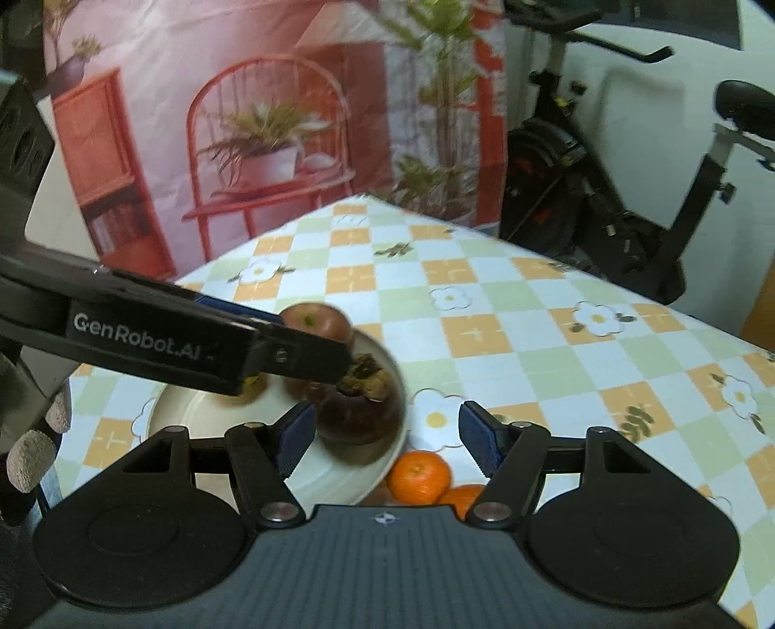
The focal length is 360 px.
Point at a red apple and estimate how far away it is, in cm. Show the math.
Pixel: (313, 317)
Endpoints: (285, 308), (353, 331)
Apparent size = √((353 − 285)² + (331 − 308)²) = 72 px
True size ≈ 5.4 cm
Depth = focal length × true size ÷ apparent size = 360 × 5.4 ÷ 72 = 27.0 cm
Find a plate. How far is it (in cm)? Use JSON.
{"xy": [332, 472], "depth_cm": 21.4}
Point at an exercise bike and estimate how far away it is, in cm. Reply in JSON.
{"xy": [563, 210], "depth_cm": 99.8}
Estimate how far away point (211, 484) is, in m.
0.188
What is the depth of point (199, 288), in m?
0.412
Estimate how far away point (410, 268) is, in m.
0.409
